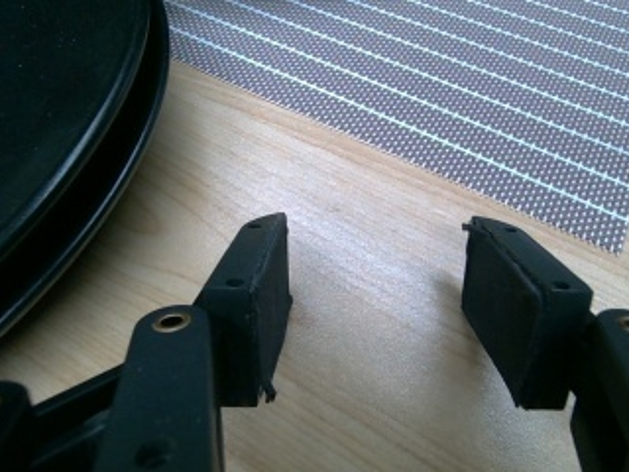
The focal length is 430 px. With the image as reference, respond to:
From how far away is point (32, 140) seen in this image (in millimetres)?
112

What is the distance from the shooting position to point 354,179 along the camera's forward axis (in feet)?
0.418

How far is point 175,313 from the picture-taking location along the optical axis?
6.9 cm

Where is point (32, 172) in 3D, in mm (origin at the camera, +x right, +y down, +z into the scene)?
(-63, -14, 99)

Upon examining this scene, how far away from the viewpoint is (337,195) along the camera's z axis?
125 millimetres

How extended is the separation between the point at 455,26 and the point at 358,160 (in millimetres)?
77

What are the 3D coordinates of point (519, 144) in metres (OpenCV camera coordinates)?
(0.065, -0.029, 0.131)

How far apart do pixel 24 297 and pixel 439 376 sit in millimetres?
88

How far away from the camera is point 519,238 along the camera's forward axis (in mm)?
79

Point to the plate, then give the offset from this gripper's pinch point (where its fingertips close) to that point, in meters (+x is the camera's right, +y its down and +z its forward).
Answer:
(16, 148), offset (-0.091, -0.029, 0.001)

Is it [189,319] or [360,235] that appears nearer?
[189,319]

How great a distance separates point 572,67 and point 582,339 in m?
0.126

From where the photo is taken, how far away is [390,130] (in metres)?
0.136

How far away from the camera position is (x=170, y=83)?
0.500 ft

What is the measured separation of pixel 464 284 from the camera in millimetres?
103

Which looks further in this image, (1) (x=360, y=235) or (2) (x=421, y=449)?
(1) (x=360, y=235)

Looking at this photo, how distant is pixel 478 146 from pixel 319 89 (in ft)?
0.187

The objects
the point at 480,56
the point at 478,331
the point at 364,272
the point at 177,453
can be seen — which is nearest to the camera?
the point at 177,453
